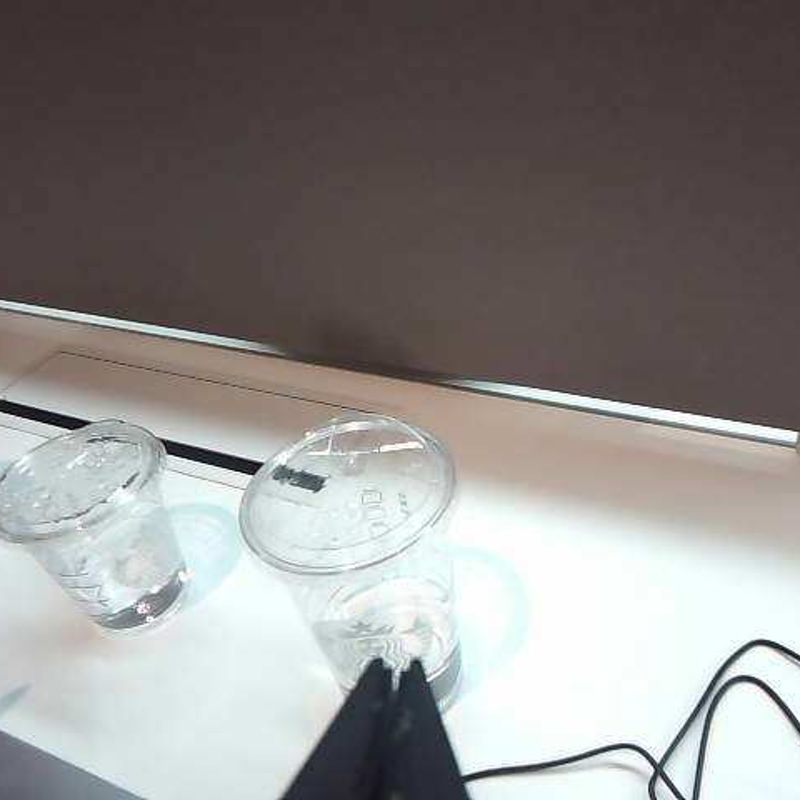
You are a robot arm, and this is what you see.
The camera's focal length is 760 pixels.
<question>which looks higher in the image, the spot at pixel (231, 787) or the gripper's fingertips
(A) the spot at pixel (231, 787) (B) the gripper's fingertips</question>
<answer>B</answer>
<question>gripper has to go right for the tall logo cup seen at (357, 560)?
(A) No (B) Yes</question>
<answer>A</answer>
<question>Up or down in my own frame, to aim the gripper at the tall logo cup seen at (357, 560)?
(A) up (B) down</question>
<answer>B</answer>
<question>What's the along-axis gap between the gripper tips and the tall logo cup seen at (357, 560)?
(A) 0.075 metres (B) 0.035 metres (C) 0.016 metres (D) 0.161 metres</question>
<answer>D</answer>
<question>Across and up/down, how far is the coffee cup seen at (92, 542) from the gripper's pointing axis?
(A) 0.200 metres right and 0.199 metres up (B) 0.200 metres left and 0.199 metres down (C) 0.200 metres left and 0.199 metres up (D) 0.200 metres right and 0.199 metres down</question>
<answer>B</answer>
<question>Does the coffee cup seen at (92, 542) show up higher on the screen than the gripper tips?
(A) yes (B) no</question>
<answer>A</answer>
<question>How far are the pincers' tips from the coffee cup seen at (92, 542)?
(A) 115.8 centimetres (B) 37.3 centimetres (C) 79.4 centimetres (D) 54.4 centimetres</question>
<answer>B</answer>
